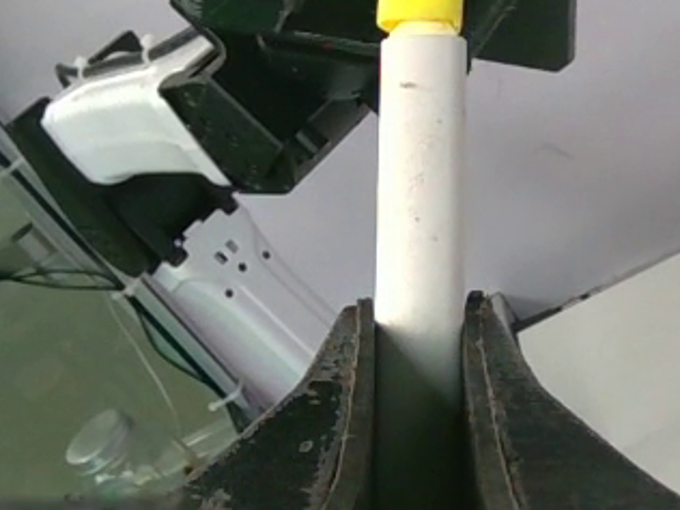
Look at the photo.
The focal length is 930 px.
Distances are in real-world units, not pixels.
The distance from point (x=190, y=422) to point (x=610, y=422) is 479 millimeters.
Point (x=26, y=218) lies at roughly 881 millimeters from the camera.
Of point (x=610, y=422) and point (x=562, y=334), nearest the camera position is point (x=610, y=422).
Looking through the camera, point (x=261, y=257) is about 603 millimeters away.
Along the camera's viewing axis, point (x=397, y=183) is 131 millimeters out.
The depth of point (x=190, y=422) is 1024 millimeters.
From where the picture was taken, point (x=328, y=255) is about 921 millimeters away.
